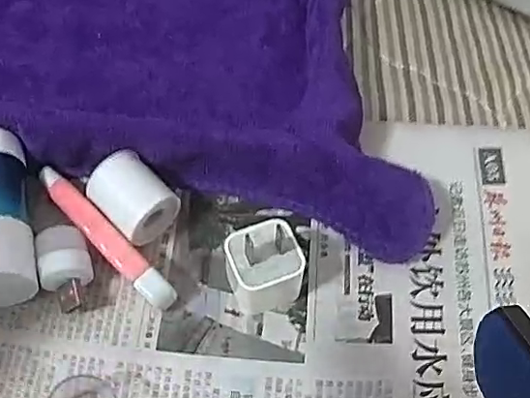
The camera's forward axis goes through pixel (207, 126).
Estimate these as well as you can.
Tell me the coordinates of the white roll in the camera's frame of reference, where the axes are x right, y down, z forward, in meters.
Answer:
(-0.038, 0.025, 0.244)
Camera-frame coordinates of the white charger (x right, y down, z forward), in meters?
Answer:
(0.016, 0.049, 0.222)
